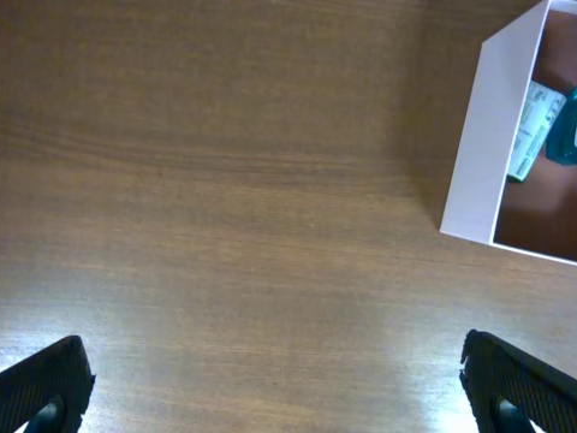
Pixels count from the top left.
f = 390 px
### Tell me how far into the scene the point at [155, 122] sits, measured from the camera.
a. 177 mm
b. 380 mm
b

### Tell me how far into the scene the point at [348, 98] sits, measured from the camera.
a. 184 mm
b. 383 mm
b

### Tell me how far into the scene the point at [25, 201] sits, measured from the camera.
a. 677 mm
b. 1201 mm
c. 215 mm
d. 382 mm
d

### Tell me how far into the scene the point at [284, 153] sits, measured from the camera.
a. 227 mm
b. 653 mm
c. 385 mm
c

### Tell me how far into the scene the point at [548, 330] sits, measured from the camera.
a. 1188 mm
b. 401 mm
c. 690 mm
b

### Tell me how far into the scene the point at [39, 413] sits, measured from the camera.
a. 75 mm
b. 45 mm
a

